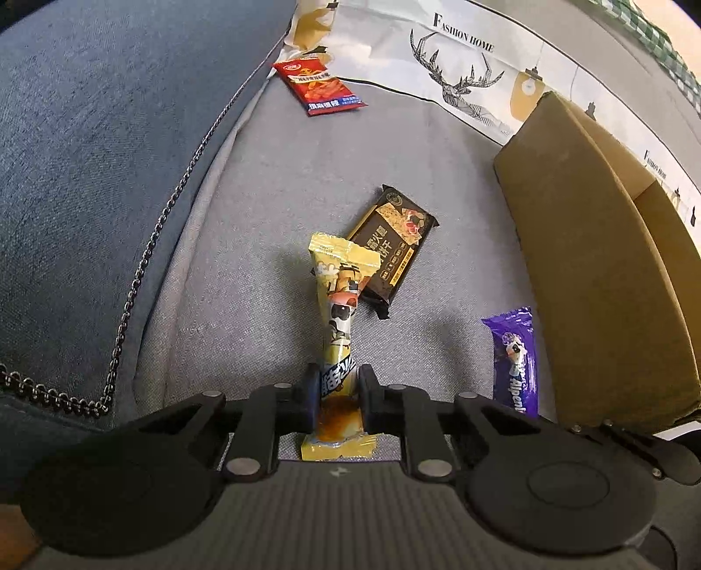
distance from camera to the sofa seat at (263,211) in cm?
22.4 cm.
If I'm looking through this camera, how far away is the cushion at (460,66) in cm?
43.6 cm.
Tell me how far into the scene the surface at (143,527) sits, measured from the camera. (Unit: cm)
3.7 cm.
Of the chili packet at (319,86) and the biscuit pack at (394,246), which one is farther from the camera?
The chili packet.
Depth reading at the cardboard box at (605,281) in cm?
18.5 cm.
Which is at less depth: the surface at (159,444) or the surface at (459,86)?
The surface at (159,444).
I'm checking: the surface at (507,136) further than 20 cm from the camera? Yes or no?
Yes.
